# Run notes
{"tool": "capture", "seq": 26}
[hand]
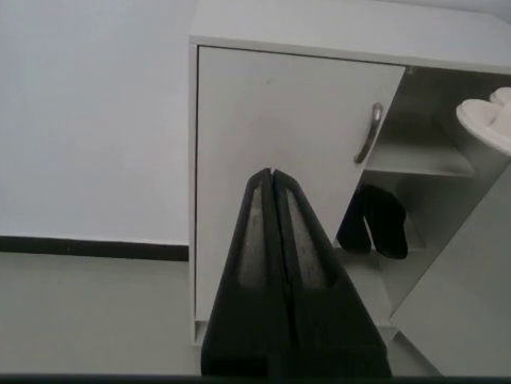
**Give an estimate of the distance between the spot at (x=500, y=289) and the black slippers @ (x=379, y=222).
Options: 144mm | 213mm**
213mm

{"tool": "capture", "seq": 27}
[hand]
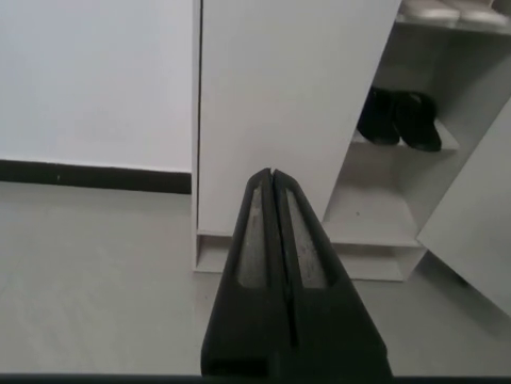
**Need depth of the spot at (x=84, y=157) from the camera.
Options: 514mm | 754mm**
754mm

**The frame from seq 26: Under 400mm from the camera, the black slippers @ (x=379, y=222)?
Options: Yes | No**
No

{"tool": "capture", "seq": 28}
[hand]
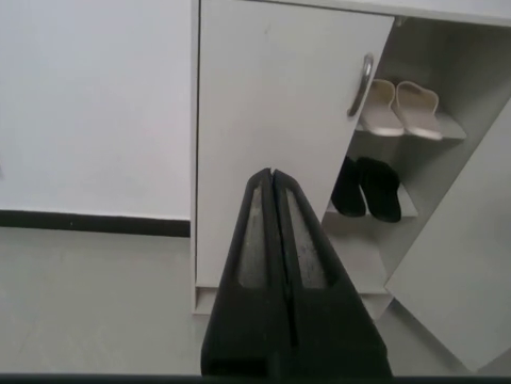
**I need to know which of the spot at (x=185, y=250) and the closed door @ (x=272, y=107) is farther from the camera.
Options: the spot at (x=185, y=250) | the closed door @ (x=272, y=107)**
the spot at (x=185, y=250)

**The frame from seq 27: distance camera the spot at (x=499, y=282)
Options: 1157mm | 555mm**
555mm

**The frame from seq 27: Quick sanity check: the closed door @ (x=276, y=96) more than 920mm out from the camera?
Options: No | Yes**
No

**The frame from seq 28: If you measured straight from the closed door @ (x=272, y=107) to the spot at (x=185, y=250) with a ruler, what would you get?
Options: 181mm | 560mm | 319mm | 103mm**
560mm

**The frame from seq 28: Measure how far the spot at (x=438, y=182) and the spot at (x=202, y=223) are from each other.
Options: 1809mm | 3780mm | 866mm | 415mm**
415mm

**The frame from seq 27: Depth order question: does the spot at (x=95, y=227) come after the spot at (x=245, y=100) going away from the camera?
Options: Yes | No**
Yes

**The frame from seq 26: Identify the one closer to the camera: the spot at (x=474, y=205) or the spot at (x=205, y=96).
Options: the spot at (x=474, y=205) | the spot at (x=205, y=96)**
the spot at (x=205, y=96)

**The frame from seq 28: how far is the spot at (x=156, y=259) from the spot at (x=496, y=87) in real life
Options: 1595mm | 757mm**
757mm

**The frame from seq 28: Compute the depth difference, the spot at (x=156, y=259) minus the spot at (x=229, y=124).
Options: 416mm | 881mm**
416mm

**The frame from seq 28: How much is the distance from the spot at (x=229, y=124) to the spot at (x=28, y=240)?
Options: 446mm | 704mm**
704mm

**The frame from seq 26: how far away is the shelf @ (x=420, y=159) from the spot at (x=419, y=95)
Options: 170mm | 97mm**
170mm

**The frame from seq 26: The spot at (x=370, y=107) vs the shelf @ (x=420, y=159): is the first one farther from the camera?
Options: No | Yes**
No

